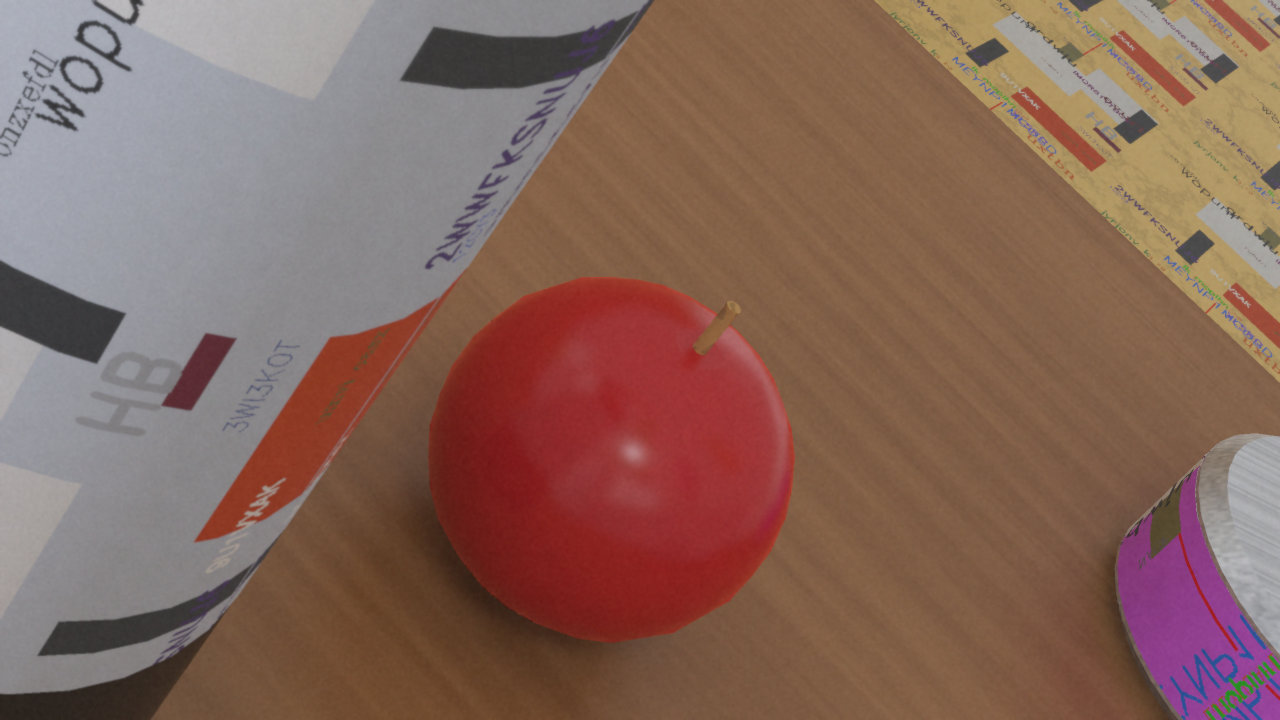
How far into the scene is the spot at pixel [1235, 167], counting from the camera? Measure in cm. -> 262.2 cm
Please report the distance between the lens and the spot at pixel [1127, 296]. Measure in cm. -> 57.6 cm
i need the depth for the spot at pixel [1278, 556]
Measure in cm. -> 45.8 cm
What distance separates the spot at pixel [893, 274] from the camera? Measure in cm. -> 52.3 cm
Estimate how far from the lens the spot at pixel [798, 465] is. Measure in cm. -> 45.5 cm
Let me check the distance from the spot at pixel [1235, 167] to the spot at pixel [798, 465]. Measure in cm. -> 227.3 cm
